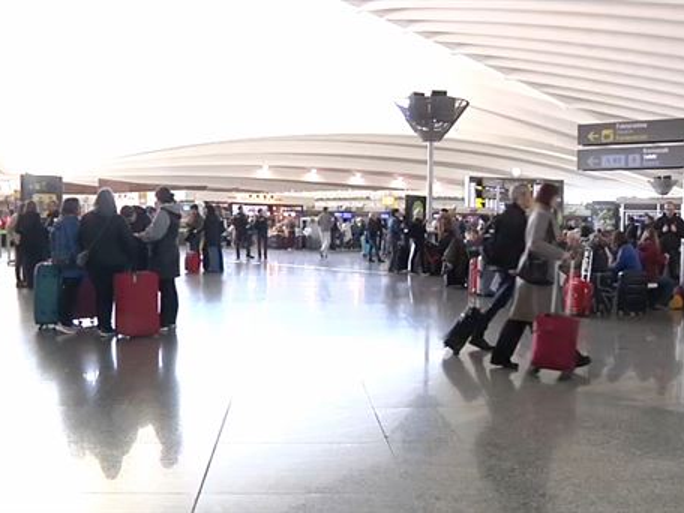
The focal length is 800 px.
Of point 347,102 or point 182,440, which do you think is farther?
point 347,102

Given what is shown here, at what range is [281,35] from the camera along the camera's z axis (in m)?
42.4

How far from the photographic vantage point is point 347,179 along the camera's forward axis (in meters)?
64.2

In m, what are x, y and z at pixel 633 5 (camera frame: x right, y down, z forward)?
(7.00, -6.03, 19.08)

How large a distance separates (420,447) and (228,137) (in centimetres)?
4945

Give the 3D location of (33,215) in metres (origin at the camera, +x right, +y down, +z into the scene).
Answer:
(-5.01, -0.67, 13.21)

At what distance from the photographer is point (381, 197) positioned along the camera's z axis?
41.6m

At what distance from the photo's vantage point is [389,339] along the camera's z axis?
8.86 meters

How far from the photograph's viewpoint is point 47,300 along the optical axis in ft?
30.2

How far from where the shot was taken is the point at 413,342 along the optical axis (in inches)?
342

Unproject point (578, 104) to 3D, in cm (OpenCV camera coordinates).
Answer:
(987, -636, 3328)

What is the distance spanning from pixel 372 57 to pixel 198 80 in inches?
617

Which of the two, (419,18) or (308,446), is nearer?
(308,446)

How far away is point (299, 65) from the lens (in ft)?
144

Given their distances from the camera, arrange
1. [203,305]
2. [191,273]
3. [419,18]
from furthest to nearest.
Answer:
[419,18], [191,273], [203,305]

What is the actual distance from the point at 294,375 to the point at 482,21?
63.0ft

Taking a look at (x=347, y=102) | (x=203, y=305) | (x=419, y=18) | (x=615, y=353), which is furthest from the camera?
(x=347, y=102)

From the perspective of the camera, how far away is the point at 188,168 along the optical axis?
62.3 m

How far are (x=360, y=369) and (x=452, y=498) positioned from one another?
3.26 meters

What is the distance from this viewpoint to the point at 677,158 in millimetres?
13121

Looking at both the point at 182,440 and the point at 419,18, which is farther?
the point at 419,18

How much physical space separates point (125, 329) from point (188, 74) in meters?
43.2

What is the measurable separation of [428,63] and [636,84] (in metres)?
10.9
